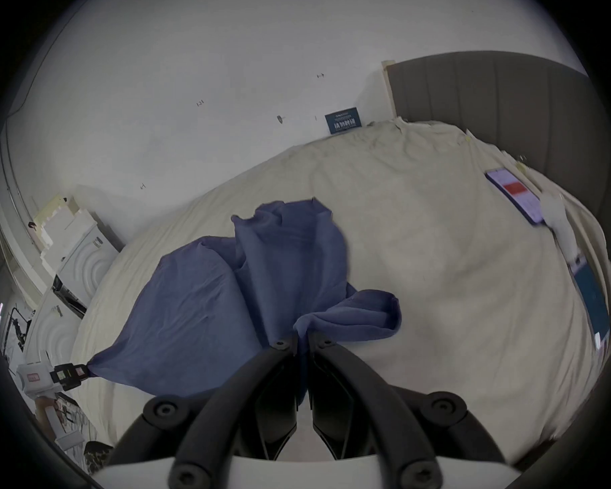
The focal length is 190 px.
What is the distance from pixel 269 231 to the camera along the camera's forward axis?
12.17 inches

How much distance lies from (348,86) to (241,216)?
33.95 inches

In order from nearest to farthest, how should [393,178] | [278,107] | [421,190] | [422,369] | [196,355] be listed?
[422,369] → [196,355] → [421,190] → [393,178] → [278,107]

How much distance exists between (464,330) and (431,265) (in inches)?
3.61

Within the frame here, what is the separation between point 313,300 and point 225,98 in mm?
1027

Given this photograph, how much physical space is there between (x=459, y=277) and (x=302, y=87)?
3.292 feet

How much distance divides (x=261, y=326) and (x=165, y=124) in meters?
1.17

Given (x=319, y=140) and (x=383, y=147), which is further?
(x=319, y=140)

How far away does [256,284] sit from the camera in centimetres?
24.3

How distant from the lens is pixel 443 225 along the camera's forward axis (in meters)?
0.24

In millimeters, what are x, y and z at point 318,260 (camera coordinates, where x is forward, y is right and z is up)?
(261, 18, -22)

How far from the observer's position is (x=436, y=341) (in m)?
0.15

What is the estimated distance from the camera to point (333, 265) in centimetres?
24.5

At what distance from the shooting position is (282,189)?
1.678 ft

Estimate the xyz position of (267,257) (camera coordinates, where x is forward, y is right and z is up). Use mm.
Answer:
(271, -55, -19)

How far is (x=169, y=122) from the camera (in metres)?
0.73

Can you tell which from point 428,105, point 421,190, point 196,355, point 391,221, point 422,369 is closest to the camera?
point 422,369

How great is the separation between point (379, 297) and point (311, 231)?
160 millimetres

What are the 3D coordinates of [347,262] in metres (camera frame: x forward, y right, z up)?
(0.256, 0.057, -0.025)

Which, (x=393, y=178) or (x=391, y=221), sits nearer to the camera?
(x=391, y=221)

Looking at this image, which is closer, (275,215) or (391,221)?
(391,221)

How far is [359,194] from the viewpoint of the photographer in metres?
0.36

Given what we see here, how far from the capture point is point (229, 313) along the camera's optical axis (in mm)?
241
